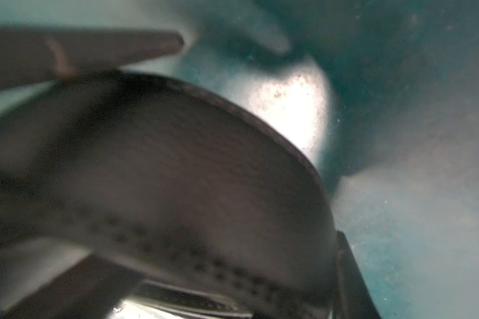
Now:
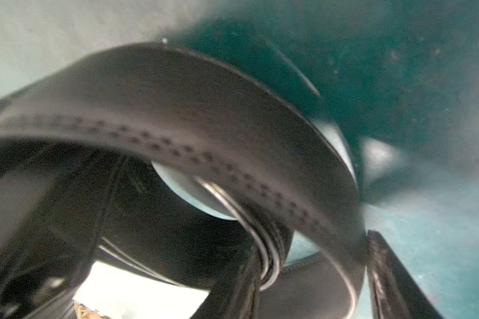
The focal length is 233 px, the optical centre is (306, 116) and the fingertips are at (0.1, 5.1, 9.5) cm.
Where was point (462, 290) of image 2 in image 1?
[384, 262]
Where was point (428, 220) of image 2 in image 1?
[382, 189]
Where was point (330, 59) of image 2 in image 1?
[357, 2]
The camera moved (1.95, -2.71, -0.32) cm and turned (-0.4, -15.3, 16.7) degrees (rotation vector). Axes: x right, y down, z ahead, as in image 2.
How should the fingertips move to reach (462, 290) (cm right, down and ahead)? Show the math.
In image 1: (384, 262)
Lens distortion: small
With the camera's turn undone = (384, 262) rotated by (0.4, 15.3, -16.7) degrees = (509, 241)
Disparity in y = 241 − 290 = -49 px
Pixels from centre = 241 − 116 = 125 px
Depth = (focal length × move down − pixels from centre × move ahead) ÷ disparity = (233 × (-2.71) − 125 × (-0.32)) ÷ (-49) = (-631.43 − (-40)) ÷ (-49) = -591.43 ÷ (-49) = 12.1 cm
Right of the camera ≈ 8.1 cm
Down from the camera ≈ 8.5 cm
Offset = (right, down, depth) − fingertips = (8.1, 8.5, 12.1) − (0.1, 5.1, 9.5) = (8.0, 3.4, 2.6) cm
Is that point where the fingertips would close? no
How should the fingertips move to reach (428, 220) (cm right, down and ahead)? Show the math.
In image 1: (382, 189)
Lens distortion: small
With the camera's turn undone = (382, 189) rotated by (0.4, 15.3, -16.7) degrees = (480, 160)
Disparity in y = 160 − 220 = -60 px
Pixels from centre = 160 − 116 = 44 px
Depth = (focal length × move down − pixels from centre × move ahead) ÷ disparity = (233 × (-2.71) − 44 × (-0.32)) ÷ (-60) = (-631.43 − (-14.08)) ÷ (-60) = -617.35 ÷ (-60) = 10.3 cm
Right of the camera ≈ 5.4 cm
Down from the camera ≈ 4.3 cm
Offset = (right, down, depth) − fingertips = (5.4, 4.3, 10.3) − (0.1, 5.1, 9.5) = (5.3, -0.8, 0.8) cm
Is that point where the fingertips would close? no
